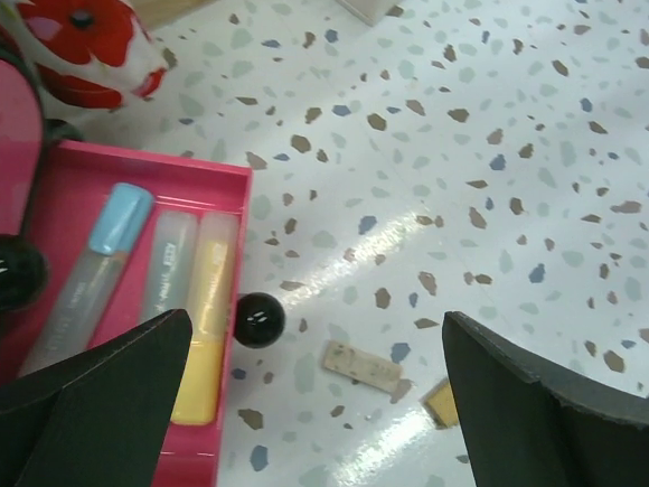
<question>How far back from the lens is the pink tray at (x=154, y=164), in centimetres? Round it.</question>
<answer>25cm</answer>
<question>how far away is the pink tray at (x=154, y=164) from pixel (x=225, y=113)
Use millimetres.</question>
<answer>140mm</answer>
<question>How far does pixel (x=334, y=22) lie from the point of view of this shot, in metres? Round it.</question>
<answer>0.41m</answer>
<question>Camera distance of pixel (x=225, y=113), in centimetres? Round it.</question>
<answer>37cm</answer>
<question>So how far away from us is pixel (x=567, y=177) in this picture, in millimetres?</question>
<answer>383mm</answer>
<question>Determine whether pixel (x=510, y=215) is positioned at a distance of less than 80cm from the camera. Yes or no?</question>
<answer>yes</answer>
